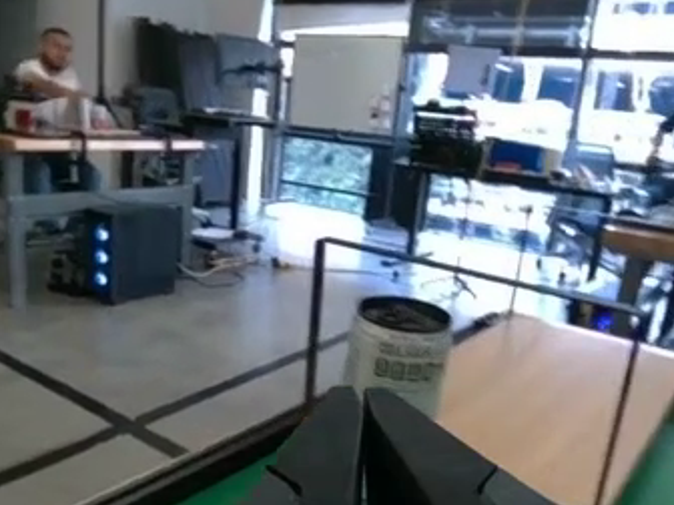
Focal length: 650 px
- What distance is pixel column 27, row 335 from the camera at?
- 2.85 m
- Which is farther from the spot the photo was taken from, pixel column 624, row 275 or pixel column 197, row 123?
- pixel column 197, row 123
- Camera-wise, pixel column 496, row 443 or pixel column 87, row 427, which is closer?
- pixel column 496, row 443
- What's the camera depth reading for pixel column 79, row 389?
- 2.38 m
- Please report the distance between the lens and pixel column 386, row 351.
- 0.35 m
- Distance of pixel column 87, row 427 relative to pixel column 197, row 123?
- 2.68 m
